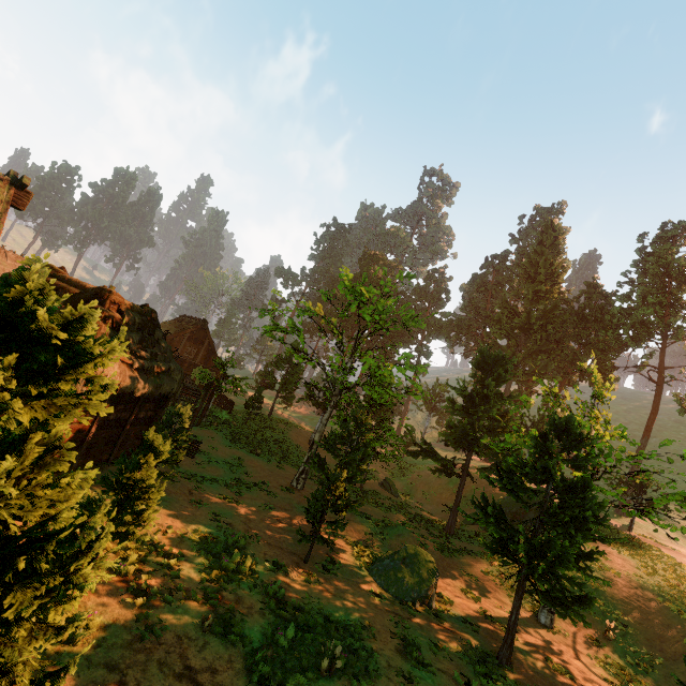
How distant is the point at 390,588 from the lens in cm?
1341

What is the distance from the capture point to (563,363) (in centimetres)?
4141

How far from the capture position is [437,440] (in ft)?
180

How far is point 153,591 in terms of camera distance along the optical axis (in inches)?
337

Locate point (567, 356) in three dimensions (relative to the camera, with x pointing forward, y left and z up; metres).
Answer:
(39.12, -25.61, -1.53)

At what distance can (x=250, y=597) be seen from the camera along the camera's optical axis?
988cm

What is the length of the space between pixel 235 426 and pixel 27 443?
26373mm

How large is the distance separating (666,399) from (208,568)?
4154 inches

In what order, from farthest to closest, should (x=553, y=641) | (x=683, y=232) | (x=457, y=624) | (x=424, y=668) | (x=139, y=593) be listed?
(x=683, y=232)
(x=553, y=641)
(x=457, y=624)
(x=424, y=668)
(x=139, y=593)

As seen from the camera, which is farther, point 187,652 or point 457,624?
point 457,624

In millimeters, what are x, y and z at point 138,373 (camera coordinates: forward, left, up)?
(13547, 8065, -1207)

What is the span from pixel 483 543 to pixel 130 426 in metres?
16.2

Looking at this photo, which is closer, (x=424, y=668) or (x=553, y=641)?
(x=424, y=668)

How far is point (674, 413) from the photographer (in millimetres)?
69312

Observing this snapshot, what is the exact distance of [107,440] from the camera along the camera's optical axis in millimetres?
13828

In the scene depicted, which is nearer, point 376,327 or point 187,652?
point 187,652

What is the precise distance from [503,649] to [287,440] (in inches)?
898

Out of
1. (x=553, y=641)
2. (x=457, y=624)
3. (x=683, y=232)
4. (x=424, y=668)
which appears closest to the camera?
(x=424, y=668)

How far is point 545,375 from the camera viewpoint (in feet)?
140

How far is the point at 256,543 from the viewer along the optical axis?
13.0 meters

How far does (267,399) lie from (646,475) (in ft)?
162

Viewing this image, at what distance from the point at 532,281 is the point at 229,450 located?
40.4 metres

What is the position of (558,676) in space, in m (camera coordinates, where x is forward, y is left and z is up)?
(11.97, -7.54, -11.65)
